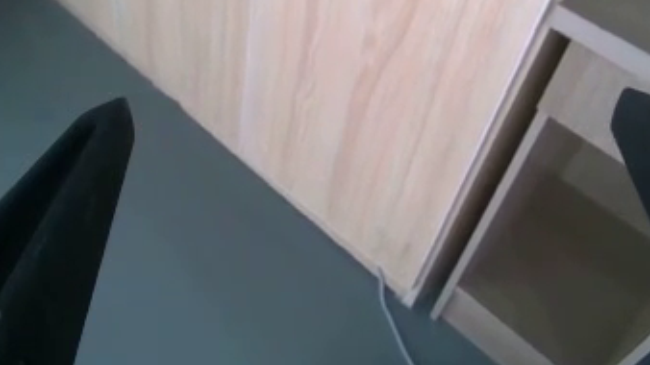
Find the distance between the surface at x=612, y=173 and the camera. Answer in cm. 112.2cm
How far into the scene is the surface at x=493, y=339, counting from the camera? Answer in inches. 41.6in
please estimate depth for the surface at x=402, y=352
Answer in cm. 107.0cm
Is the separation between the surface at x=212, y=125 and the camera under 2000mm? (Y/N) Y
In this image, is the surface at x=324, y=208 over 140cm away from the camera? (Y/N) N
